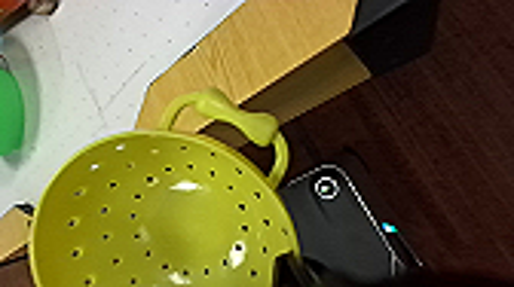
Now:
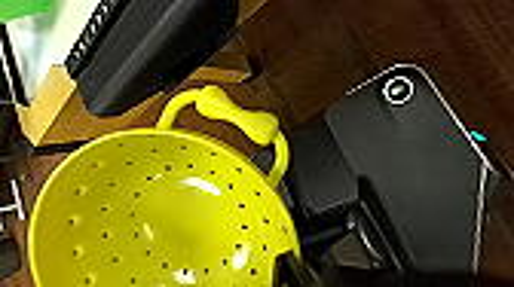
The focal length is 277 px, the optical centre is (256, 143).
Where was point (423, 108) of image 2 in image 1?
[346, 205]
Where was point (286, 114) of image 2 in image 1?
hidden
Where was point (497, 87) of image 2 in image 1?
[409, 170]
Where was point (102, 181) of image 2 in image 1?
moved
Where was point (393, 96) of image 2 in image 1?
[322, 192]
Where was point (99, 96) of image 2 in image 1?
hidden
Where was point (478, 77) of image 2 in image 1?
[395, 162]
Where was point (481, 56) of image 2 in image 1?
[396, 145]
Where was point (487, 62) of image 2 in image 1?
[401, 150]
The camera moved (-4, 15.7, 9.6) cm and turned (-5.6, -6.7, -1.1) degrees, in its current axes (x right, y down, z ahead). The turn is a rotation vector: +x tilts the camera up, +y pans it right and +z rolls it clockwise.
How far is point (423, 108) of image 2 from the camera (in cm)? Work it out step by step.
In image 1: (346, 205)
Lens distortion: small
Without the rotation = (346, 205) rotated by (5.6, 6.7, 1.1) degrees = (380, 181)
Shift in y = 181 - 108 = 73 px
Pixels from centre = 181 - 143 = 38 px
Depth = (focal length × move down - pixels from centre × move ahead) / shift = (277 × 15.7 - 38 × 9.6) / 73 = (4348.9 - 364.8) / 73 = 3984.1 / 73 = 54.6 cm
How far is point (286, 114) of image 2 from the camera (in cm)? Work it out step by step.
In image 1: hidden, so can't triangulate
Depth by eye ≈ 104.5 cm
